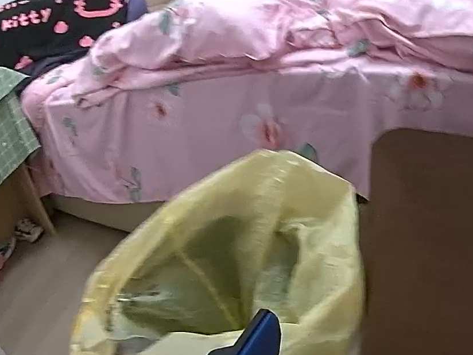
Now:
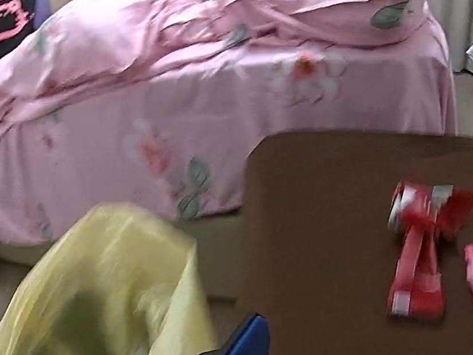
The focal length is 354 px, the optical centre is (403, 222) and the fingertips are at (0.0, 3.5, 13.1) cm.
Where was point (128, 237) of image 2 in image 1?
[288, 175]
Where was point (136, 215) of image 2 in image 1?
[298, 159]
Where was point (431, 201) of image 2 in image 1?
out of view
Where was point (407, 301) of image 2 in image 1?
out of view
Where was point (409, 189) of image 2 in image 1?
out of view
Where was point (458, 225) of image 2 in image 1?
out of view
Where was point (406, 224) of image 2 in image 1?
out of view
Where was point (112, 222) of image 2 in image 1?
[273, 162]
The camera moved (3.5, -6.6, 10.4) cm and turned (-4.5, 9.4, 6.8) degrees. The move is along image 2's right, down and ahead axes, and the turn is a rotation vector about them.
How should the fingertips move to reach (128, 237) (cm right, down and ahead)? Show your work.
Same point in image 1: (288, 175)
Lens distortion: too large to triangulate
Estimated depth ≈ 19.7 cm
Right of the camera ≈ -19.9 cm
Down from the camera ≈ 1.1 cm
Offset = (right, down, depth) - fingertips = (-19.9, 1.1, 19.7) - (0.0, 3.5, 13.1) = (-19.9, -2.4, 6.6) cm
Between the fingers? no
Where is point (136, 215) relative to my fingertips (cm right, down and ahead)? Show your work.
Same point in image 1: (298, 159)
Lens distortion: too large to triangulate
Estimated depth ≈ 20.2 cm
Right of the camera ≈ -19.4 cm
Down from the camera ≈ -0.5 cm
Offset = (right, down, depth) - fingertips = (-19.4, -0.5, 20.2) - (0.0, 3.5, 13.1) = (-19.4, -4.0, 7.1) cm
Between the fingers? no
